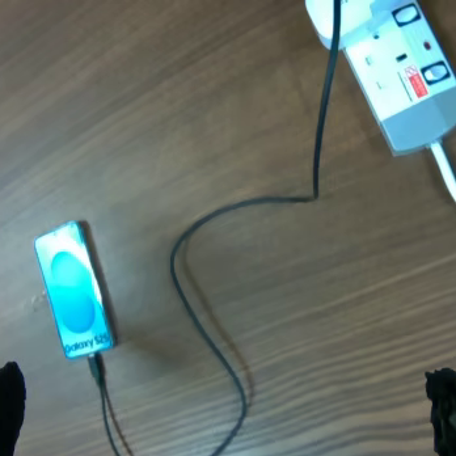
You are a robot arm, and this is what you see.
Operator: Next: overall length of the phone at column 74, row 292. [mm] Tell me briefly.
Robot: 147 millimetres, roughly.
